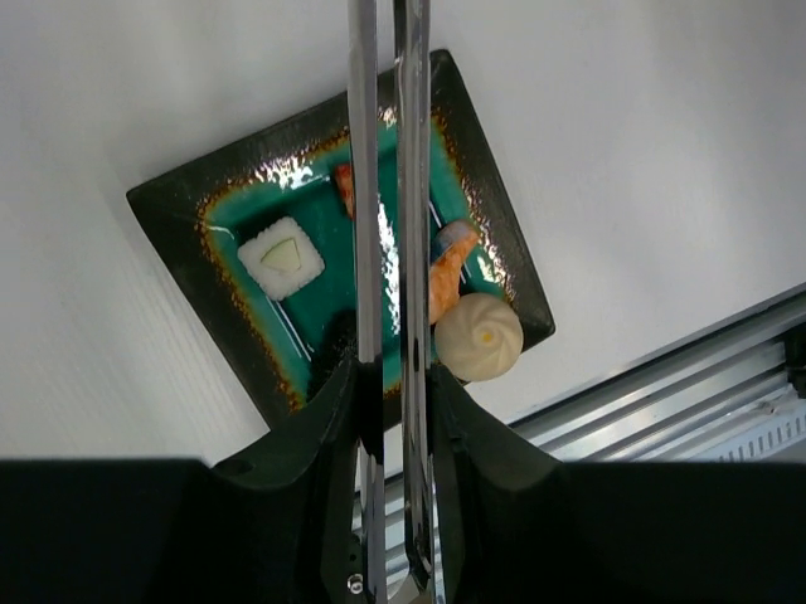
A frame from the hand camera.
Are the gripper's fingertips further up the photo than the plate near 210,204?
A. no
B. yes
A
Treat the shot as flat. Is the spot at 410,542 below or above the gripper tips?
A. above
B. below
B
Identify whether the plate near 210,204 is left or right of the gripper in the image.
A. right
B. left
B
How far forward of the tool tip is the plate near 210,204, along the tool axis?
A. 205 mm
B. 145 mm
B
